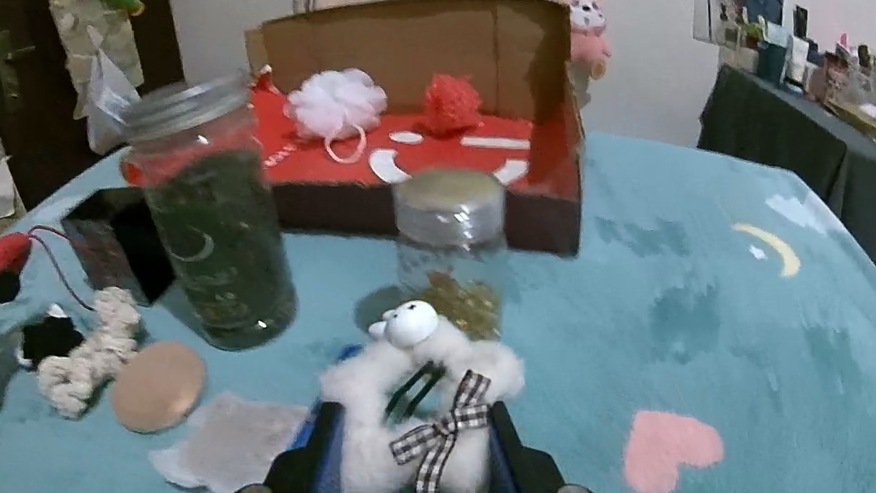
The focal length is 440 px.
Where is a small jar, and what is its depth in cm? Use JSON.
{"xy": [447, 213], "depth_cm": 14.3}
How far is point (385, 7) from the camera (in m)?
0.393
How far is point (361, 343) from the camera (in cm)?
20.6
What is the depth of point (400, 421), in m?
0.115
